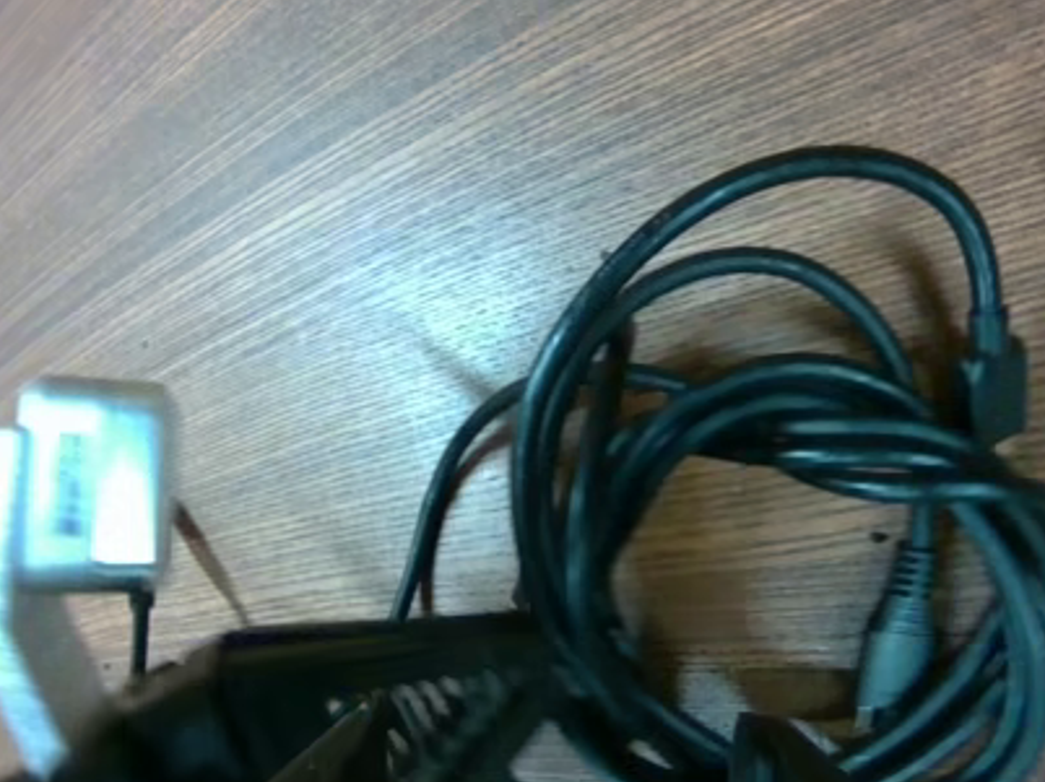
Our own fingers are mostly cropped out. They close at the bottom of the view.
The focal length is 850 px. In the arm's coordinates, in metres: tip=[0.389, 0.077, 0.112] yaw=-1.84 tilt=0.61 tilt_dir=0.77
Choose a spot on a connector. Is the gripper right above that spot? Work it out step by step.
Connector: at (900, 637)
Going straight down, the gripper lands at: (841, 535)
Error right in the image ≈ 0.016 m
Error up in the image ≈ -0.018 m
Image right, in the arm's axes = (cos(yaw), sin(yaw)) = (cos(-1.84), sin(-1.84)) = (-0.266, -0.964)
Image up, in the arm's axes = (-sin(yaw), cos(yaw)) = (0.964, -0.266)
Move = error right × image right + error up × image up = 0.016 × (-0.266, -0.964) + (-0.018) × (0.964, -0.266) = (-0.022, -0.011) m
Target = tip + move = (0.389, 0.077) + (-0.022, -0.011) = (0.367, 0.066) m
Distance to move = √((-0.022)² + (-0.011)²) = 0.025 m
Lined up (within 0.02 m)? 0.025 ≥ 0.02, so no
